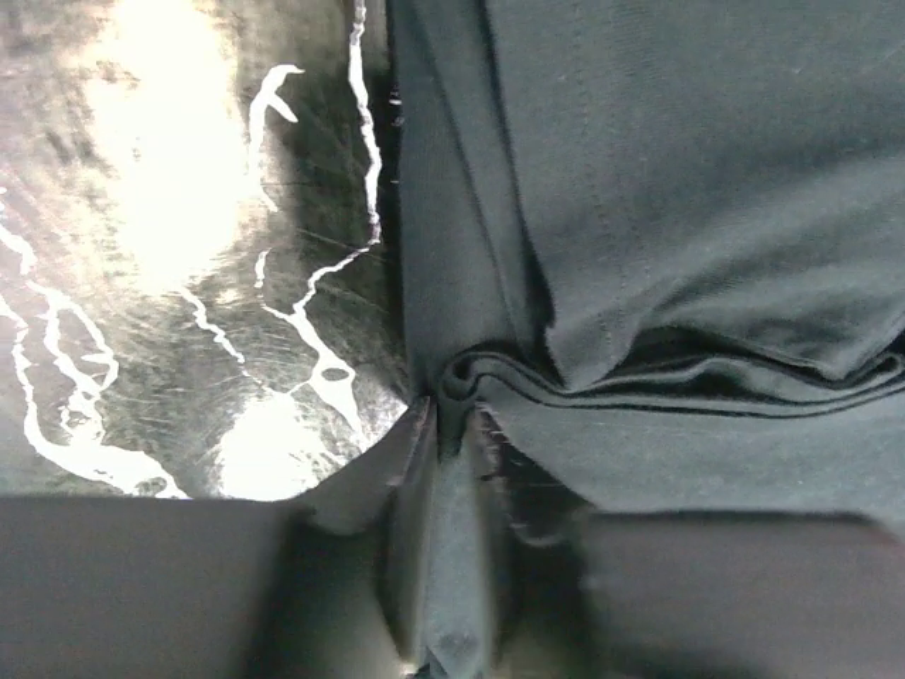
Horizontally speaking, is the black cloth at x=652, y=190 right of the tool tip? Yes or no?
Yes.

How far does the hand have to reach forward to get level with the black cloth at x=652, y=190?
About 0.027 m, forward only.

